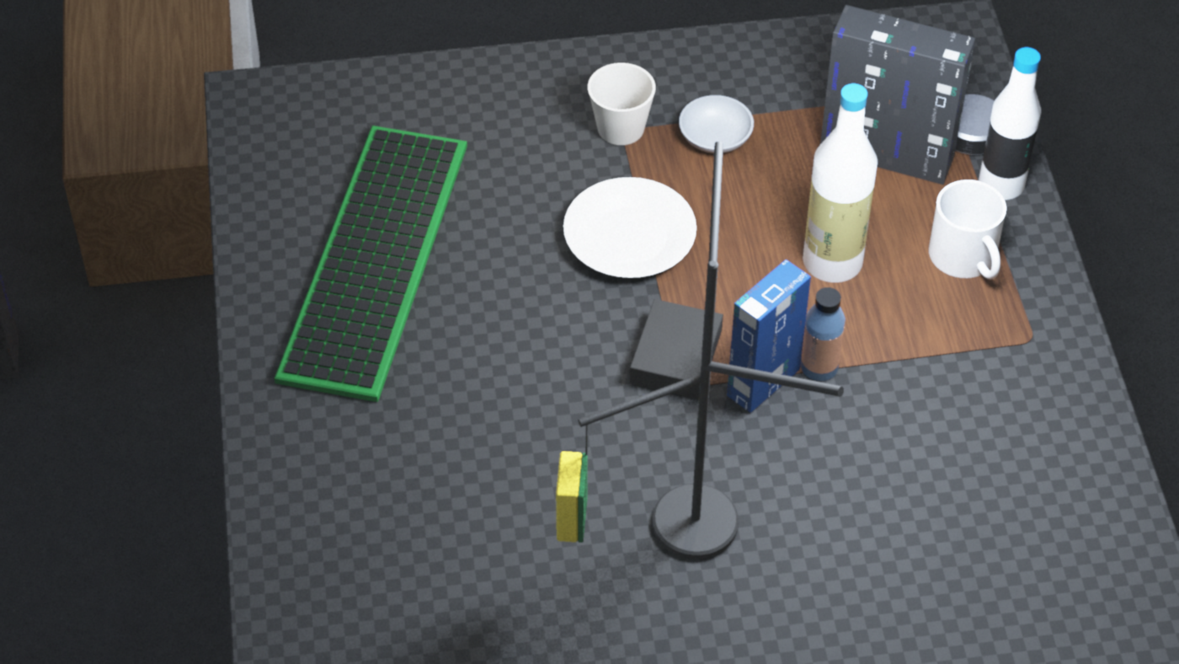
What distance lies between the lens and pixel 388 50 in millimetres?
4522

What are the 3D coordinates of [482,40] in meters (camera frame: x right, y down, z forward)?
(-0.204, -0.557, 4.538)

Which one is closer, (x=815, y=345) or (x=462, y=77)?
(x=815, y=345)

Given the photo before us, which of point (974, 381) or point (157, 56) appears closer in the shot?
point (974, 381)

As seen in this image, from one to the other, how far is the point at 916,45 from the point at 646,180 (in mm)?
390

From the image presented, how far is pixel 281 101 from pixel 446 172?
0.270 metres

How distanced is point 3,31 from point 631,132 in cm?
187.7

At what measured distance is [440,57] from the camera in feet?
10.657

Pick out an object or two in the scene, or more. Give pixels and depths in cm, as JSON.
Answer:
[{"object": "bottle", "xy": [1013, 129], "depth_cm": 298.7}]

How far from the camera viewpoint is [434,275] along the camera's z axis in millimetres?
3004

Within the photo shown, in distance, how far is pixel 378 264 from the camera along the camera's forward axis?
9.823ft

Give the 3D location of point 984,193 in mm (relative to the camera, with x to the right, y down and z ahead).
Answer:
(498, -175, 2992)

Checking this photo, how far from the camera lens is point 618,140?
3135 millimetres

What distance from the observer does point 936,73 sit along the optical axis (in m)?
2.957

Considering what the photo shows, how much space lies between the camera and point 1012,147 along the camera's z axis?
301.1cm

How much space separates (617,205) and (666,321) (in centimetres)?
22.4

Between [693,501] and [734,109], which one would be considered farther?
[734,109]

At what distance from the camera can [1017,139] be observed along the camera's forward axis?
3000mm
